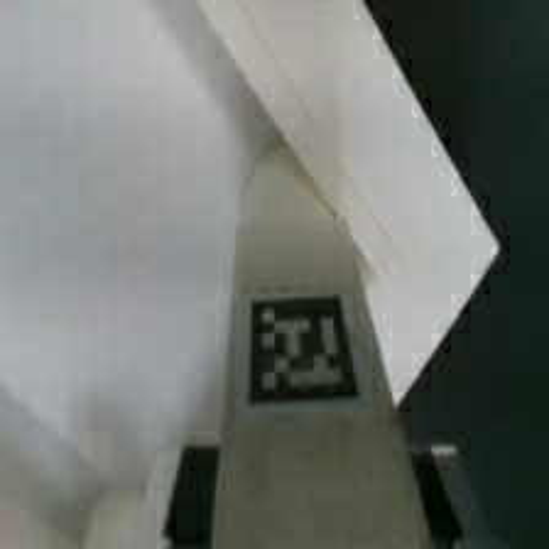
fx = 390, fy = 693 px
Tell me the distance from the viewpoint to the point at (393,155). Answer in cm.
10.8 centimetres
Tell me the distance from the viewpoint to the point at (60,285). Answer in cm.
14.5 centimetres
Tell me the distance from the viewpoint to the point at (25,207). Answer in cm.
13.7 centimetres
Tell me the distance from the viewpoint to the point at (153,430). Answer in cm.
16.5 centimetres
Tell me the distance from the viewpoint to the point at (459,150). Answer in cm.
13.8 centimetres
